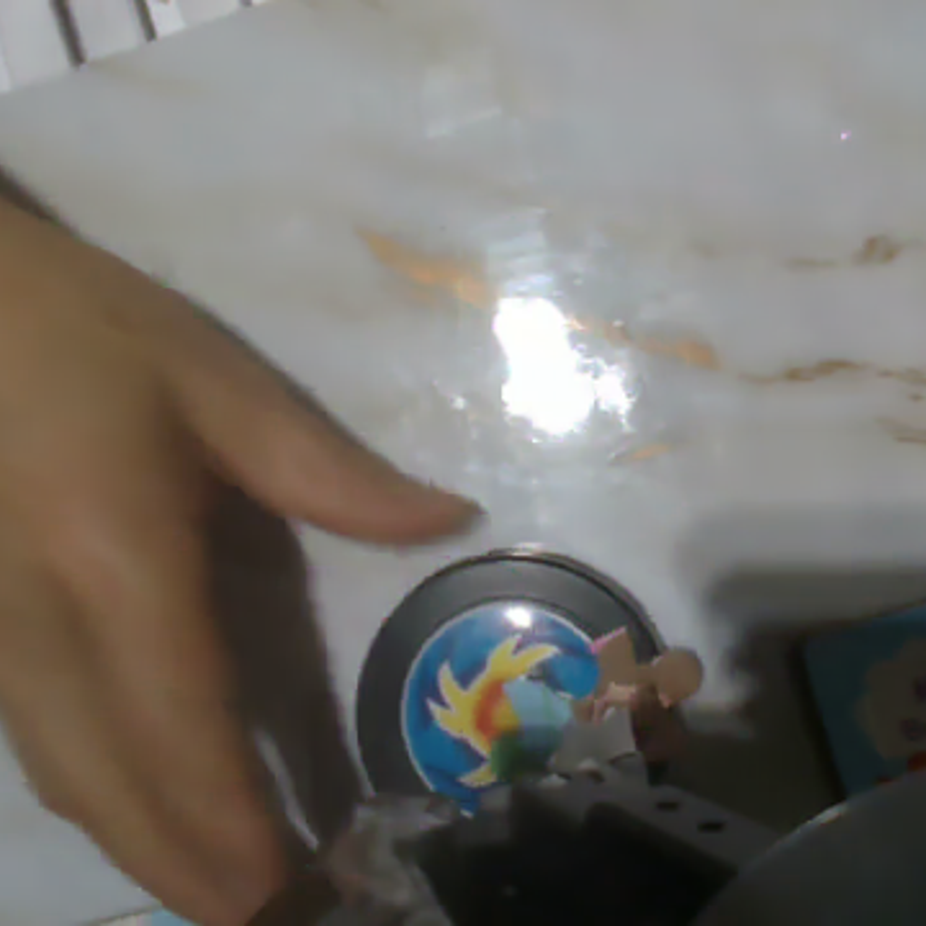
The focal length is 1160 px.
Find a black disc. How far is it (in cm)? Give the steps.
Location: (497, 626)
Endpoints: (366, 762), (596, 571)
Size in the image = √((596 - 366)² + (762 - 571)²) = 299 px
Physical size ≈ 6.8 cm
Distance from the camera = focal length × physical size / size in the image = 1160 × 6.8 / 299 = 26.4 cm
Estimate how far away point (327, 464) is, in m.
0.253
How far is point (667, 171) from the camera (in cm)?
29.3
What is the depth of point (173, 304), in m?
0.246
